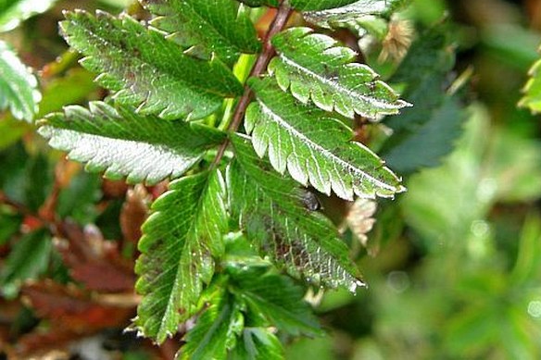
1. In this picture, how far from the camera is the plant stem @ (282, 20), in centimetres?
13.4 cm
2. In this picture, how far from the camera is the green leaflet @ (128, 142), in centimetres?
13.0 cm
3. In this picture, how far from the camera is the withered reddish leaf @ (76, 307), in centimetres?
15.4 cm
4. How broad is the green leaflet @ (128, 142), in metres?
0.007 m
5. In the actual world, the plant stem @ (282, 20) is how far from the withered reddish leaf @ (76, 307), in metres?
0.046 m
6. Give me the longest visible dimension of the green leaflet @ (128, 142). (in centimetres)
1.8 cm
